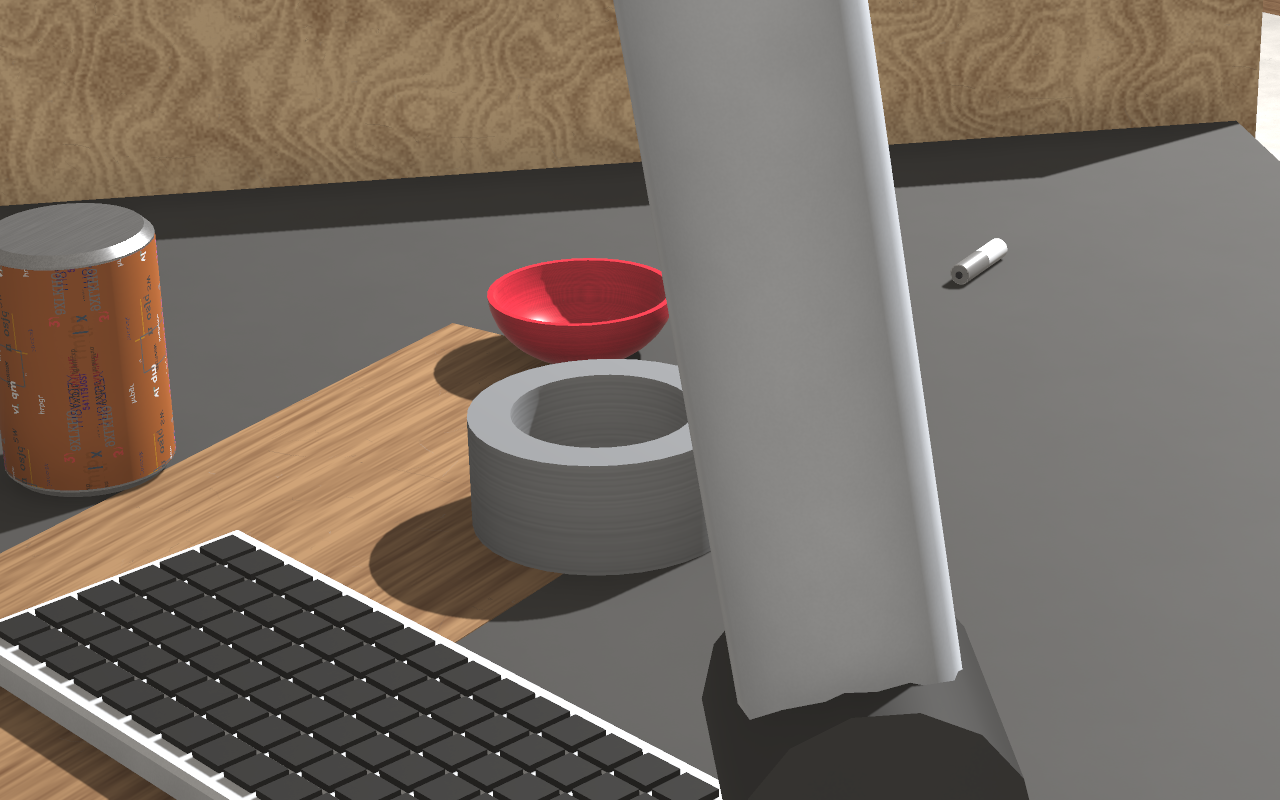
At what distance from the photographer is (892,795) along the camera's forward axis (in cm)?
72.9

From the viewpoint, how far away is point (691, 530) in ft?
3.892

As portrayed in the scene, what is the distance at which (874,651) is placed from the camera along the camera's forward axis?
2.387 feet

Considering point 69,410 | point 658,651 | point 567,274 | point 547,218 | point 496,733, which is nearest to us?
point 496,733

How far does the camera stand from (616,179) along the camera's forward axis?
64.30 inches

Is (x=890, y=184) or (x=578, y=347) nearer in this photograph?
(x=890, y=184)

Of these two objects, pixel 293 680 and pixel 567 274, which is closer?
pixel 293 680

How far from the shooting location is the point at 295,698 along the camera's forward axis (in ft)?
3.470

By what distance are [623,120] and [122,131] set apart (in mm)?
276

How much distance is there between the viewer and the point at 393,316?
1450mm

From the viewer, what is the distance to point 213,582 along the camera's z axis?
114.6 centimetres

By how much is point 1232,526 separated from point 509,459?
0.976ft

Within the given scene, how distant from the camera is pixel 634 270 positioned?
55.83 inches

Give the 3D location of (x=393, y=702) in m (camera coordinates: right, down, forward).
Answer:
(-0.088, 0.108, 1.053)

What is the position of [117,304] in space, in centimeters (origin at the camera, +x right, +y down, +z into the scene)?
(-21.8, -4.0, 123.4)

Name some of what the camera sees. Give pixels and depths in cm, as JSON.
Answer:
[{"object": "keyboard", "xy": [306, 693], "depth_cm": 106.1}, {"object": "can", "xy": [82, 351], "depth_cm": 123.4}]

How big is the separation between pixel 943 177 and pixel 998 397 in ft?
1.014
